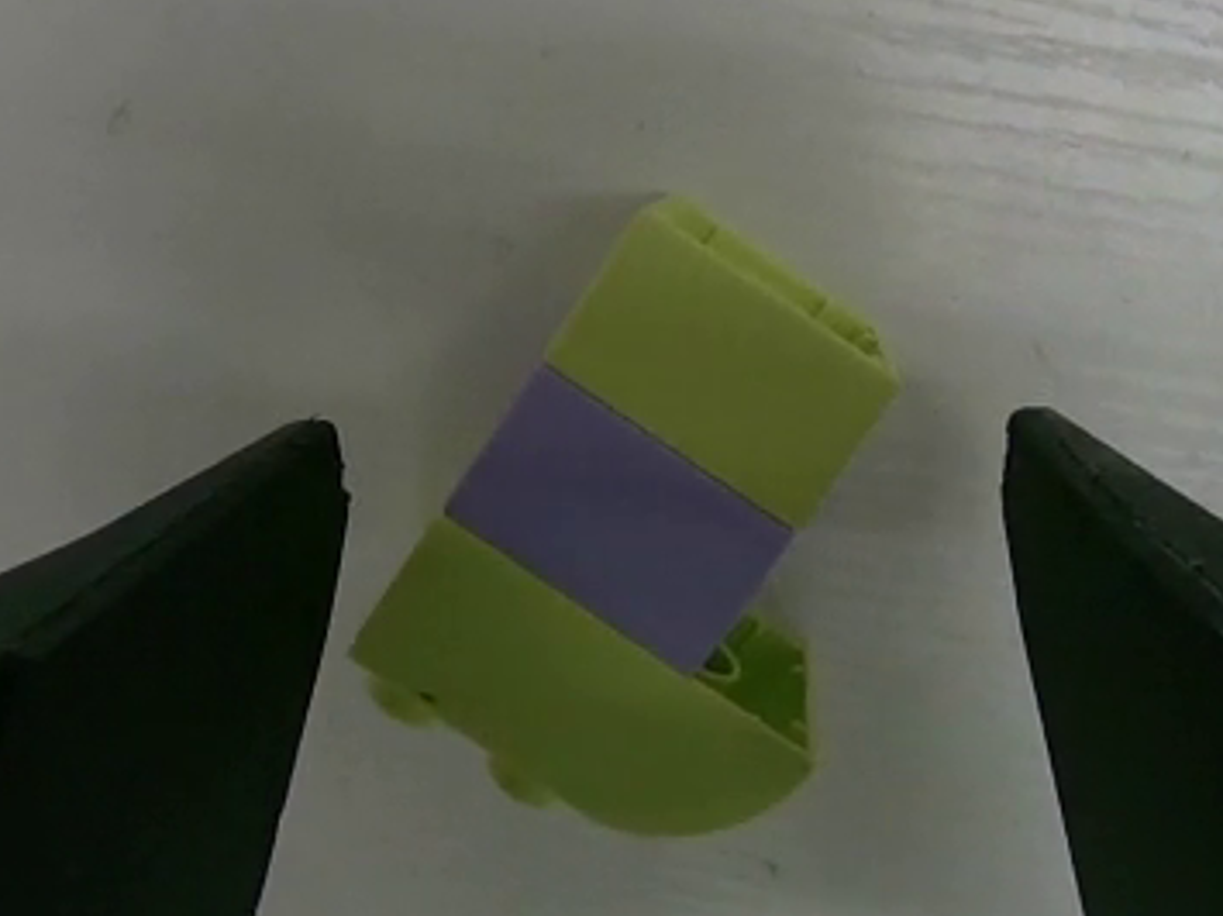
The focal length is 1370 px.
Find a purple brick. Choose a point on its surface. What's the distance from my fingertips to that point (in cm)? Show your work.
Where the fingertips would meet: at (672, 444), depth ≈ 14.9 cm
Purple brick: at (570, 490), depth ≈ 14.0 cm
Ahead = object depth − fingertip depth = 14.0 − 14.9 = -0.9 cm
Right of the fingertips ≈ -1.0 cm
Down from the fingertips ≈ 0.4 cm
Straight-line distance = √(ahead² + right² + down²) = √((-0.9)² + (-1.0)² + 0.4²) = 1.4 cm
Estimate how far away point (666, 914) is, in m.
0.177
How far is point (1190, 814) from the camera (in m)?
0.093
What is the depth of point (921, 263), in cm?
16.7
